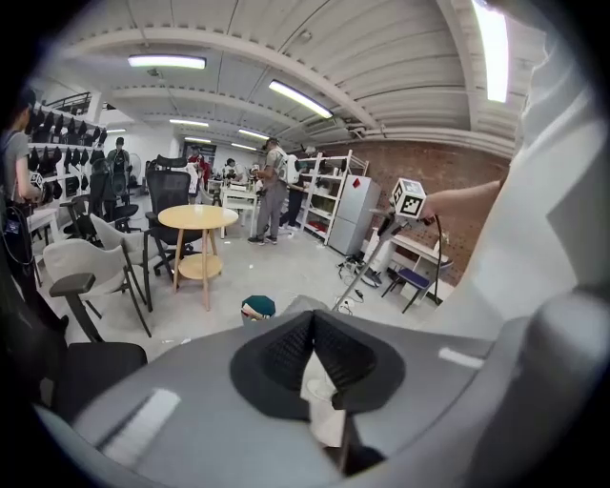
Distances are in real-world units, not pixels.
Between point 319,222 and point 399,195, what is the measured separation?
3401mm

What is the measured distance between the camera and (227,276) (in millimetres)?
1390

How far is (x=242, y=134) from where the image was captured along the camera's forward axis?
14.631ft

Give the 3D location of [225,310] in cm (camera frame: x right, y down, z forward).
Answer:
(-67.3, 55.4, 101.6)

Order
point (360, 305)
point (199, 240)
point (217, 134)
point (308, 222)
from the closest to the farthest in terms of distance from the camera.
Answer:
point (360, 305) → point (199, 240) → point (308, 222) → point (217, 134)

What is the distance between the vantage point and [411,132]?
1694 mm

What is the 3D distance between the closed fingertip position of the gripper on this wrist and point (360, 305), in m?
1.62

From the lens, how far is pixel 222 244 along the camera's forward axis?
197.3 cm

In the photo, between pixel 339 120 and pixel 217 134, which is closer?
pixel 339 120

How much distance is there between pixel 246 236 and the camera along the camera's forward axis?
2.43 meters

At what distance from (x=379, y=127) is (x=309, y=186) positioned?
209.4 cm

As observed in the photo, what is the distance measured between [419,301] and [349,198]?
2.03 meters

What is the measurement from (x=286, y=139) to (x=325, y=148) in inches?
74.46

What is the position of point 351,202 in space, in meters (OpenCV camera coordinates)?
(0.788, -0.731, 2.506)

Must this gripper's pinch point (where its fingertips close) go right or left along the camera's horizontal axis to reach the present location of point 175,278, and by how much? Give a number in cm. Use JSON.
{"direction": "left", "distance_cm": 112.1}

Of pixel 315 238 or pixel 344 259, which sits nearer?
pixel 344 259

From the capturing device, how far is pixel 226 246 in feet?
6.43

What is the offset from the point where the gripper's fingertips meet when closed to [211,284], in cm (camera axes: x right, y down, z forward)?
(-94.8, 35.5, 110.4)

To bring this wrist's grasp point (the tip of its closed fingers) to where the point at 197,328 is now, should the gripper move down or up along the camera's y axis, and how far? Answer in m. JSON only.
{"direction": "down", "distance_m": 0.561}

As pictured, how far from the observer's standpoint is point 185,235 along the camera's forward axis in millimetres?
1103

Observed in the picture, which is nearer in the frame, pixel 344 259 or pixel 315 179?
pixel 344 259

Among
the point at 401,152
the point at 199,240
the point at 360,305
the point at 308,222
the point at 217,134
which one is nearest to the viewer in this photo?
the point at 360,305

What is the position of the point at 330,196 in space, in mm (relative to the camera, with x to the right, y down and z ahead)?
(467, -960, 2906)

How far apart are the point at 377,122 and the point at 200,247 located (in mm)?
3947

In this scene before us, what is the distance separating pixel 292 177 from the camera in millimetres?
1954

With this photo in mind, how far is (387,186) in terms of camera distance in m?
2.47

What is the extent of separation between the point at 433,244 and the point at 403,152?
1.73m
